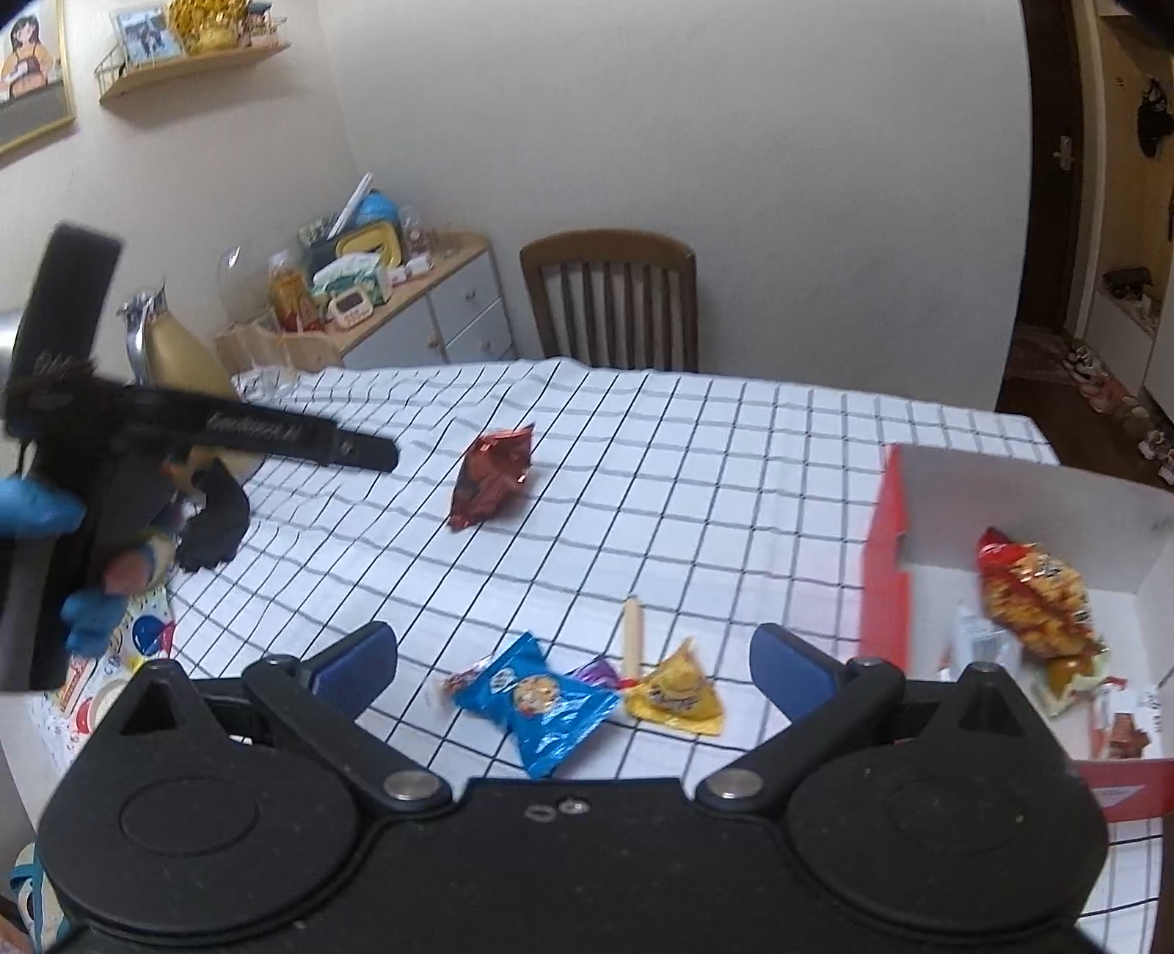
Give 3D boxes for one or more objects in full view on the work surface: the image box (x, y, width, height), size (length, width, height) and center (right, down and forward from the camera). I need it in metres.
1. blue snack packet: [453, 633, 167, 146]; [0.084, 0.065, 0.036]; [-0.033, 0.139, 0.314] m
2. yellow snack packet: [624, 638, 100, 97]; [0.049, 0.046, 0.037]; [0.053, 0.133, 0.302] m

